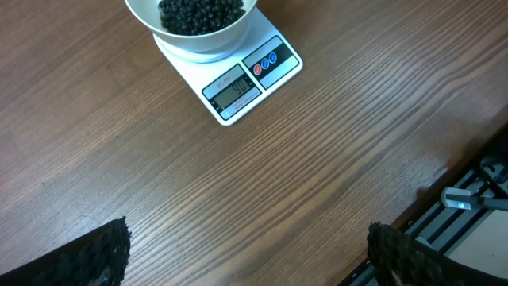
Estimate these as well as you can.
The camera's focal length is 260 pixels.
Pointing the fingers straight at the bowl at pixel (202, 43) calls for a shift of 0.062 m left and 0.045 m up.
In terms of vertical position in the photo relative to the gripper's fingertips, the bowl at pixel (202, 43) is further up.
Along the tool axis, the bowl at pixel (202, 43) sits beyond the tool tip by 0.251 m.
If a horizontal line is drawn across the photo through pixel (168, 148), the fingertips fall below it.
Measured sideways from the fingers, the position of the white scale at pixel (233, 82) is 0.030 m left.
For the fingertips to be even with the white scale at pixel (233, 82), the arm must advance 0.294 m.
